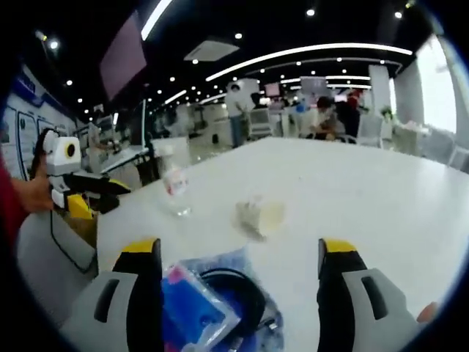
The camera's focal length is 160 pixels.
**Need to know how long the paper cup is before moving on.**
94 millimeters.

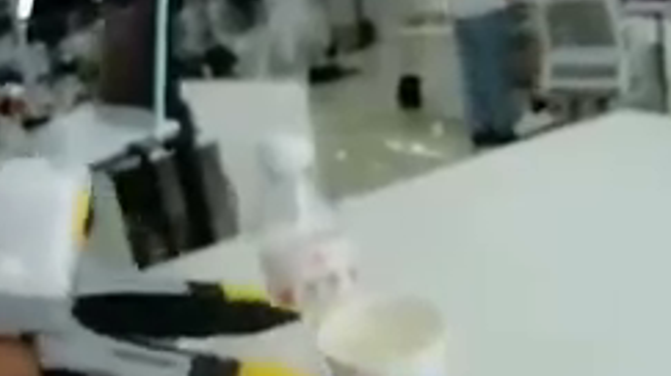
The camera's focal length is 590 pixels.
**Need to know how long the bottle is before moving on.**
110 millimeters.

